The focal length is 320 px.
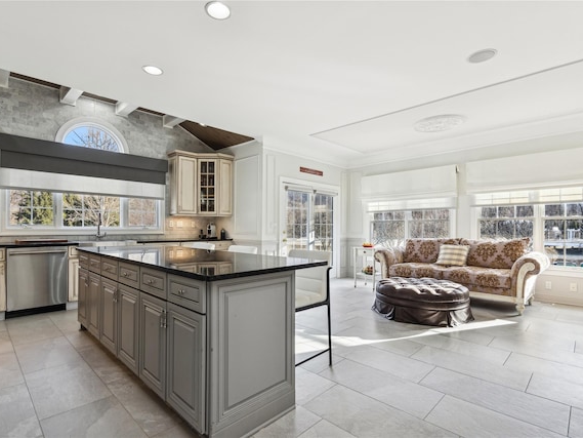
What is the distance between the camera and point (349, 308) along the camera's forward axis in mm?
4436

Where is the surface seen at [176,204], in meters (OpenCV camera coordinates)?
(-2.01, -0.25, 5.61)

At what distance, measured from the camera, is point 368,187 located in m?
6.93

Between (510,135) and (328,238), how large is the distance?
366cm

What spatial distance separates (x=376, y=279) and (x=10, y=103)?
660cm

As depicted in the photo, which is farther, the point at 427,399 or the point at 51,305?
the point at 51,305

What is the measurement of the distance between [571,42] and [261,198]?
417cm

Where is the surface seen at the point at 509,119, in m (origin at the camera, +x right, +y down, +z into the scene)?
(3.16, -1.44, 4.80)

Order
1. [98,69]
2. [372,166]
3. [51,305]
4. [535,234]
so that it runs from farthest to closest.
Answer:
[372,166] → [535,234] → [51,305] → [98,69]

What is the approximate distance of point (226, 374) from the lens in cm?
166

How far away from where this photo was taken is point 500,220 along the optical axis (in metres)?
5.38

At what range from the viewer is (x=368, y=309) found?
4373 millimetres

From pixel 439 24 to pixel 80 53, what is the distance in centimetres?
309

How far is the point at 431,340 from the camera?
3232 mm

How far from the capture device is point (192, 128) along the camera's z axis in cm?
613

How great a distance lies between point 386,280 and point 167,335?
122 inches

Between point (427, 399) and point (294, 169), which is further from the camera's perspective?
point (294, 169)

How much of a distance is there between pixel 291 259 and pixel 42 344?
2597 millimetres

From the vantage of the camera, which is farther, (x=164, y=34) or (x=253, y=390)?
(x=164, y=34)

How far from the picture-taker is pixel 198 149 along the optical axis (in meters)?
6.38

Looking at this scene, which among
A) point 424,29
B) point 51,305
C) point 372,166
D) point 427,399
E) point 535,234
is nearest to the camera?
point 427,399

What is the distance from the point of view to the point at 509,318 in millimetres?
4026

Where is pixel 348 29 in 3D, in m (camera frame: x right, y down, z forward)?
(0.46, -1.52, 2.61)
